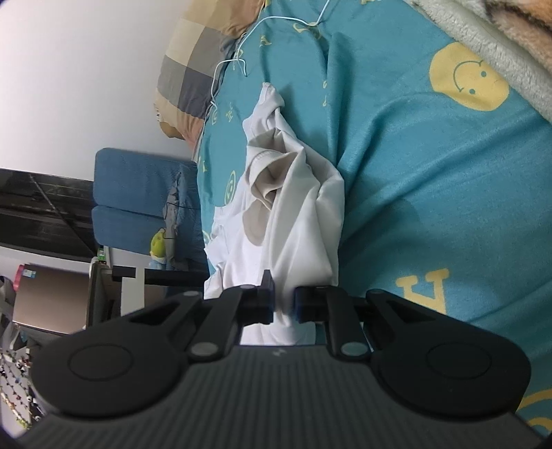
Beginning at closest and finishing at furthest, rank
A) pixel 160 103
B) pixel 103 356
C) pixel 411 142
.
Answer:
pixel 103 356 < pixel 411 142 < pixel 160 103

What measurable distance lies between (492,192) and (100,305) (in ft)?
3.48

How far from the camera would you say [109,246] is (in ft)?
4.75

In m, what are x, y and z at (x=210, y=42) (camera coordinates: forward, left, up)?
(0.739, 0.248, 0.609)

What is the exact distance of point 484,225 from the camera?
12.1cm

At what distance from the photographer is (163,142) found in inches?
49.44

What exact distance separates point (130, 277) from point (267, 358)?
950mm

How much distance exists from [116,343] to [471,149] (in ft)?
0.67

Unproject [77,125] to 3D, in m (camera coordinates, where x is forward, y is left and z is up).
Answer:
(0.989, 1.087, 0.473)

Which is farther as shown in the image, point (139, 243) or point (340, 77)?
point (139, 243)

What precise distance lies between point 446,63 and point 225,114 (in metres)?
0.60

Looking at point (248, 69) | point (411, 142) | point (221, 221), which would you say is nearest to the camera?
point (411, 142)

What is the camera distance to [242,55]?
0.64 meters

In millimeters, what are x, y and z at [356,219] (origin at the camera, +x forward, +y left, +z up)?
(203, -62, -4)

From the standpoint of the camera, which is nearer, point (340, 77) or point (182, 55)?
point (340, 77)

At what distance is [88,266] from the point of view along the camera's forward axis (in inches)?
66.77

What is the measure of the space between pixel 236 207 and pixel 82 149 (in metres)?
1.29

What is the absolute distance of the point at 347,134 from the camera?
9.68 inches

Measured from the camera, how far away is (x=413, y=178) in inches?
6.59

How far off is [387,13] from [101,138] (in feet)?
4.67

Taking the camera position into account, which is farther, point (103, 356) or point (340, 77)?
point (340, 77)

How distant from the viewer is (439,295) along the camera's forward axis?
13.7 cm

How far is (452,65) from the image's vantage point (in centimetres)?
15.0
